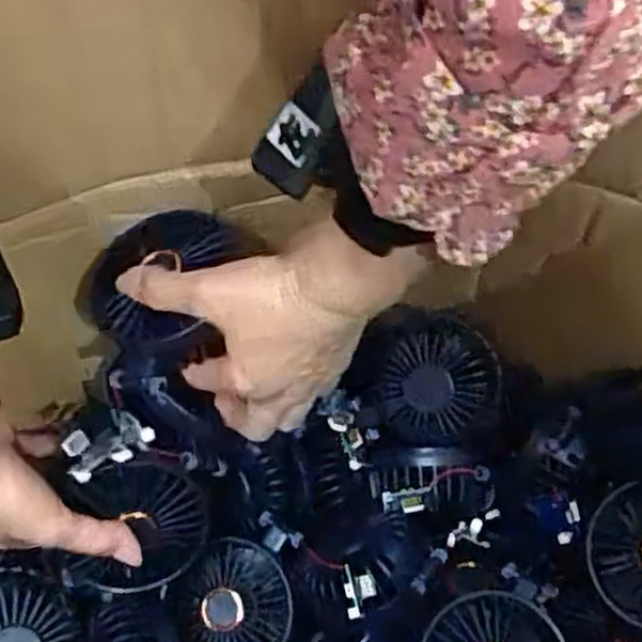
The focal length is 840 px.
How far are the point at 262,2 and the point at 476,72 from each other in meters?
0.139

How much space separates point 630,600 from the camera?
505 millimetres

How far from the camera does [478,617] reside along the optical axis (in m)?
0.510

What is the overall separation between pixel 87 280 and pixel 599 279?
1.004ft

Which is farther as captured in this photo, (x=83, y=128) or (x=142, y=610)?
(x=142, y=610)

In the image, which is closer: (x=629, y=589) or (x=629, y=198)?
(x=629, y=198)

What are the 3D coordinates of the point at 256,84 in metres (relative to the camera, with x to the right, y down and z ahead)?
(-0.032, -0.117, 0.422)

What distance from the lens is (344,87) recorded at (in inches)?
12.91

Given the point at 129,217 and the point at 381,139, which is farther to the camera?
the point at 129,217

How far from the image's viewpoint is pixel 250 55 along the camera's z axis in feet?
1.335

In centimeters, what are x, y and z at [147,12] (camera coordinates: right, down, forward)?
(-7.6, -13.6, 37.9)

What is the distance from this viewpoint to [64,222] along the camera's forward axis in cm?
46.5

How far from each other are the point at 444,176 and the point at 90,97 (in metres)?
0.192

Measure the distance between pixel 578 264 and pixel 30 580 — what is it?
0.371m

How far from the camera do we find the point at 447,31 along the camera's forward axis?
0.940 ft

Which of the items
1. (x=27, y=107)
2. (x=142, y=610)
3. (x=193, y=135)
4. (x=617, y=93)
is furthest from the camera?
(x=142, y=610)

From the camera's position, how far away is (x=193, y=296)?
42.7cm

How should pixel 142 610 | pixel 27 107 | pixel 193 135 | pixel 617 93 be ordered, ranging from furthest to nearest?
pixel 142 610 → pixel 193 135 → pixel 27 107 → pixel 617 93

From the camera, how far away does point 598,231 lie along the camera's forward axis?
0.475 m

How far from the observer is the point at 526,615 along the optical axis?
0.503m

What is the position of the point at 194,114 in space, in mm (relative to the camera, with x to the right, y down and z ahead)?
(-64, -104, 430)

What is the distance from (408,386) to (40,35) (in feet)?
0.990

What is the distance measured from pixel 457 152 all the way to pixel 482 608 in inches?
12.77
